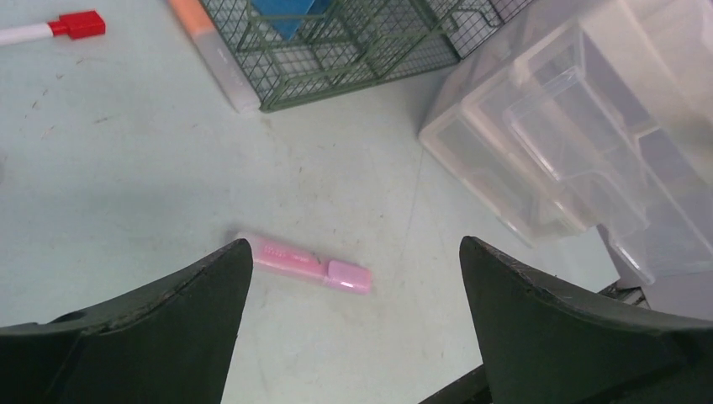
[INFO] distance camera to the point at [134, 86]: 268 mm
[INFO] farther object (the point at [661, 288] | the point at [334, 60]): the point at [661, 288]
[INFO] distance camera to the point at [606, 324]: 63 mm
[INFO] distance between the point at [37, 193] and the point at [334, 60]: 300 mm
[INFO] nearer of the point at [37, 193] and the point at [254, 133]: the point at [37, 193]
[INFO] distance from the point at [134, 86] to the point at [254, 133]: 93 mm
